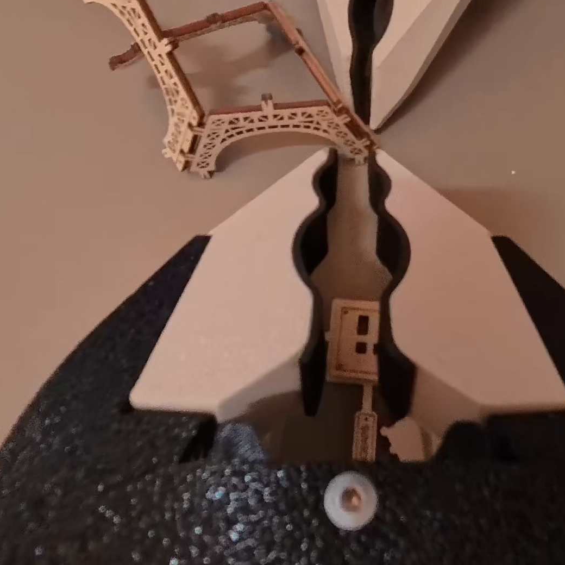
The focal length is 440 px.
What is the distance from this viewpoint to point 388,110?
13.6 centimetres

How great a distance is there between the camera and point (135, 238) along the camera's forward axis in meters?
0.16

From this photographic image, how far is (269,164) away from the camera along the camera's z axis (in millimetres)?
154

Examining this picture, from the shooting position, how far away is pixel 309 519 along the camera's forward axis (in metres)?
0.06

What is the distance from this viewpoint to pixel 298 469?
0.192 ft

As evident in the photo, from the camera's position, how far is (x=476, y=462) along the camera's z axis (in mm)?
59

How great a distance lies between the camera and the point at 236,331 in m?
0.08

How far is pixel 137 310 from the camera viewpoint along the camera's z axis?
3.39 inches

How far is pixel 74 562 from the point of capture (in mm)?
56
